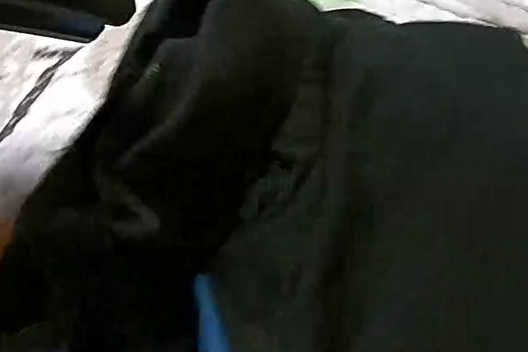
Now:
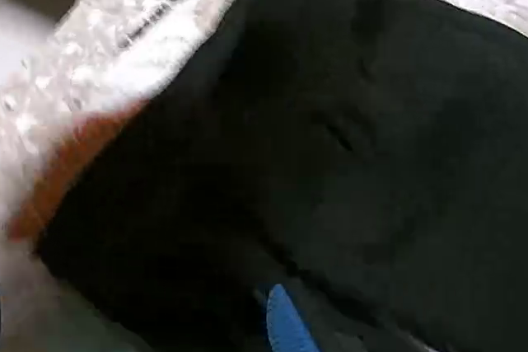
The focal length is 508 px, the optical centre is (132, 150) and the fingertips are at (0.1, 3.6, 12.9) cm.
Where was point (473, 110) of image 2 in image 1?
[448, 131]
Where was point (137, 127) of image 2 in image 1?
[26, 241]
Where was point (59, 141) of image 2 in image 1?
out of view
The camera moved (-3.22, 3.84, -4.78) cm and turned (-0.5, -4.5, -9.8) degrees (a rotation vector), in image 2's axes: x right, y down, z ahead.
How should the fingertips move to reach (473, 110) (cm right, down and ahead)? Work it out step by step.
In image 1: (448, 131)
Lens distortion: too large to triangulate
Depth by eye ≈ 18.3 cm
Right of the camera ≈ 14.8 cm
Down from the camera ≈ -1.7 cm
Offset = (right, down, depth) - fingertips = (14.8, -1.7, 18.3) - (0.1, 3.6, 12.9) = (14.7, -5.3, 5.4) cm
Between the fingers? no
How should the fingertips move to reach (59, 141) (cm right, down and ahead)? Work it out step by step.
In image 1: out of view, so can't triangulate
Depth by eye ≈ 24.1 cm
Right of the camera = (x - centre x) · depth / focal length = (59 - 132) · 24.1 / 508 = -3.5 cm
Down from the camera = (y - centre y) · depth / focal length = (141 - 150) · 24.1 / 508 = -0.4 cm
Offset = (right, down, depth) - fingertips = (-3.5, -0.4, 24.1) - (0.1, 3.6, 12.9) = (-3.6, -4.0, 11.2) cm
Between the fingers? no
